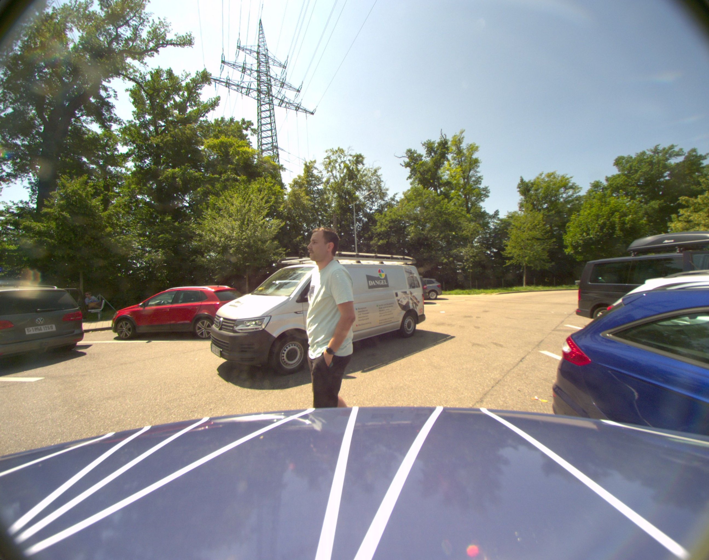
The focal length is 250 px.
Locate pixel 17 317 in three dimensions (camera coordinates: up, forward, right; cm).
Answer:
(-73, 524, -712)

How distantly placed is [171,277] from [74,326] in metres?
16.1

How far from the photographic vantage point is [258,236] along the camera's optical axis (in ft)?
52.3

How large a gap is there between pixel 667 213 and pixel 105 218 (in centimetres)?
7696

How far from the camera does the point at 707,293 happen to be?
2952 millimetres

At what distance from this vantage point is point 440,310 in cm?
1239

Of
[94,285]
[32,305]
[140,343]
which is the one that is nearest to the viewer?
[32,305]

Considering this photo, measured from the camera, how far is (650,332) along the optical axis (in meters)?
1.47

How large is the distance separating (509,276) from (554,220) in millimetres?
10952

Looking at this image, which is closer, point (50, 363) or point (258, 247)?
point (50, 363)

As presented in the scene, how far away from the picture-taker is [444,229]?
2987 centimetres

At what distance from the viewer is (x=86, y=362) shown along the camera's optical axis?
5.60 m

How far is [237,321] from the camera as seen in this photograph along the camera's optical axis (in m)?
3.85

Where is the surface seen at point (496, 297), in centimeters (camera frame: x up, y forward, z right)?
(-113, 1848, 1042)

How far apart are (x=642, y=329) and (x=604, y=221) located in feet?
106

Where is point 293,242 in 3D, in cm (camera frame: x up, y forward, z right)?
(360, 2248, -565)

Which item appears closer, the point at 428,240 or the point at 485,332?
the point at 485,332

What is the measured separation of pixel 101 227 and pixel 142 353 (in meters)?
10.00

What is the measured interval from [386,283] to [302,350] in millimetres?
4278

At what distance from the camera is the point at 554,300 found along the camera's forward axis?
52.7 ft

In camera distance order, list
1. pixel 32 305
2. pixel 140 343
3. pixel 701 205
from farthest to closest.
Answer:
1. pixel 701 205
2. pixel 140 343
3. pixel 32 305

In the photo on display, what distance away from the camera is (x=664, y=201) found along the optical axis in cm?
4401

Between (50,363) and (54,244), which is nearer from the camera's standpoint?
(50,363)
